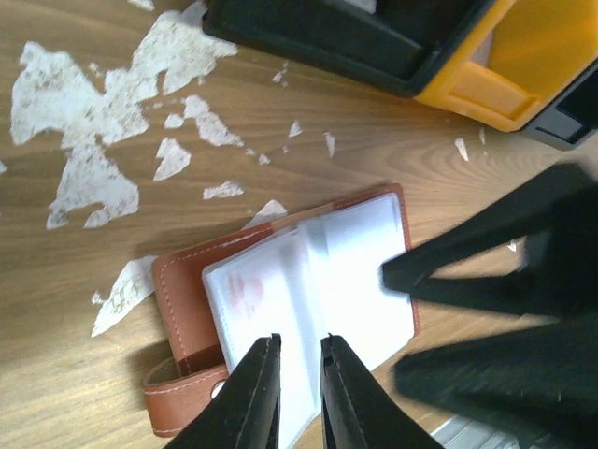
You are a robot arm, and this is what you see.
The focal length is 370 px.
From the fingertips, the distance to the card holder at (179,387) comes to 6.5 centimeters.
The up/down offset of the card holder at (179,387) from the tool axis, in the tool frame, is 4.0 centimeters down.
